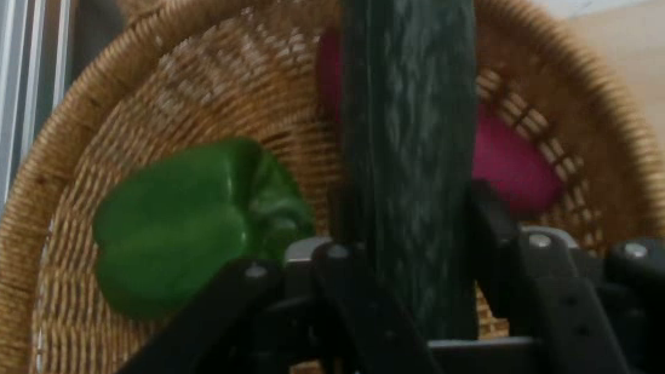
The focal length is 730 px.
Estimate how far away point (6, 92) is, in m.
0.543
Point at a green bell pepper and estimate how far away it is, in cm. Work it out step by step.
Pixel: (193, 225)
Endpoints: (96, 275), (288, 172)
Size in the image = sqrt((288 - 96)^2 + (275 - 172)^2) = 218 px
Real size ≈ 8.8 cm
Distance from the camera = focal length * real size / size in the image = 730 * 8.8 / 218 = 29.5 cm
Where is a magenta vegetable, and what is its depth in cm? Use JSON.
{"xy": [514, 159], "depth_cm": 27.2}
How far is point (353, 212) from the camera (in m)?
0.165
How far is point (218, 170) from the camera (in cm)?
28.1
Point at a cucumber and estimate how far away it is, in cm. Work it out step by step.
Pixel: (405, 56)
Endpoints: (343, 77), (475, 76)
Size in the image = sqrt((475 - 343)^2 + (77 - 76)^2) = 132 px
Real size ≈ 3.1 cm
Distance from the camera = focal length * real size / size in the image = 730 * 3.1 / 132 = 17.1 cm
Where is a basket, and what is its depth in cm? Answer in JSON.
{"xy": [193, 68], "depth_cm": 33.9}
